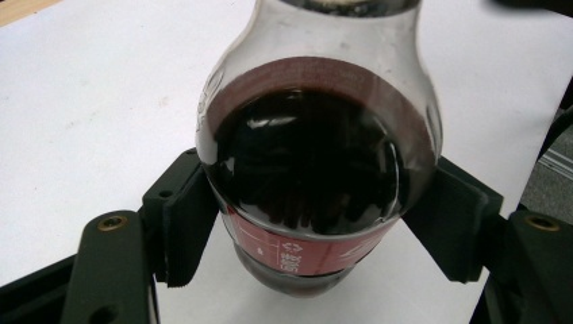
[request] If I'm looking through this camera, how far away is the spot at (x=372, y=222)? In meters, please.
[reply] About 0.073 m
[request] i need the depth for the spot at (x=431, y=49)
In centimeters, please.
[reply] About 29.7 cm
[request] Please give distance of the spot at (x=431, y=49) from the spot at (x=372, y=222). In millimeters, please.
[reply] About 288 mm
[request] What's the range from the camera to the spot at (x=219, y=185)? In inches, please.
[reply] About 3.0 in
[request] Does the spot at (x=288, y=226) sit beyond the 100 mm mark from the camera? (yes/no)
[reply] No
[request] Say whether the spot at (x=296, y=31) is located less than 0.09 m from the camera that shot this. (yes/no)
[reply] Yes
